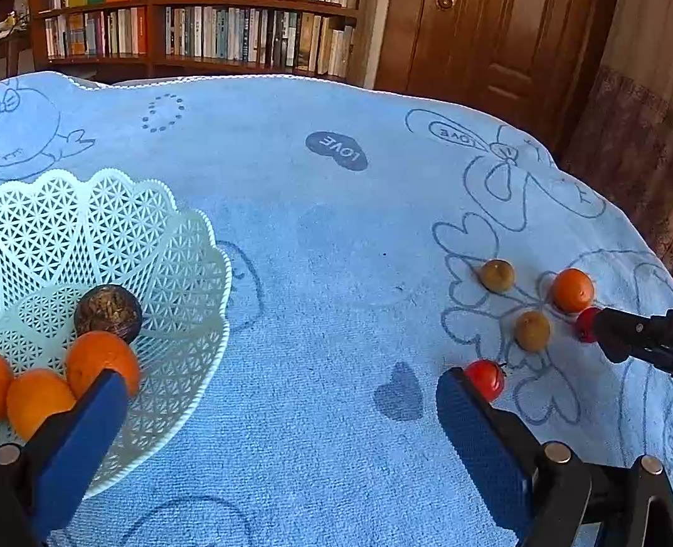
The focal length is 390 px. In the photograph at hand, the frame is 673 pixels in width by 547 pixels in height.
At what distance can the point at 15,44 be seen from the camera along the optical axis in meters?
1.140

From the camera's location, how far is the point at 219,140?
0.372m

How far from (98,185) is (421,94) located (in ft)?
4.623

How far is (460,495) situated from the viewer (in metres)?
0.173

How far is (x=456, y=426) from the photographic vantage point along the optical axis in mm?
102

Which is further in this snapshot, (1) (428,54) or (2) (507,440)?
(1) (428,54)

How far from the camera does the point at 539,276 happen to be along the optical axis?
31.9 cm

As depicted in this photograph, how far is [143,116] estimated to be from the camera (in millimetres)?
378

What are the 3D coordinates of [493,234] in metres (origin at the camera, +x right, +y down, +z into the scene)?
(0.150, -0.035, 0.345)

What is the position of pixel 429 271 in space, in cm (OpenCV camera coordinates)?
(7.2, -0.1, 29.2)

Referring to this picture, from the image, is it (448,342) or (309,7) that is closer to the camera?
(448,342)

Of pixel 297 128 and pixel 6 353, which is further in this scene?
pixel 297 128

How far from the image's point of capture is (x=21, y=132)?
0.273 m

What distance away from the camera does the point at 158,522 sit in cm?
13.3

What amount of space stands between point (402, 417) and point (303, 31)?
1323 mm

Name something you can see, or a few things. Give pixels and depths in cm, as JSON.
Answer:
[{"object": "bookcase", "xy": [208, 11], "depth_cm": 114.6}, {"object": "basket", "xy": [51, 231], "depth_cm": 21.0}]

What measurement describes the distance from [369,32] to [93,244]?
4.261ft

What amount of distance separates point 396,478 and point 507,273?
179 mm
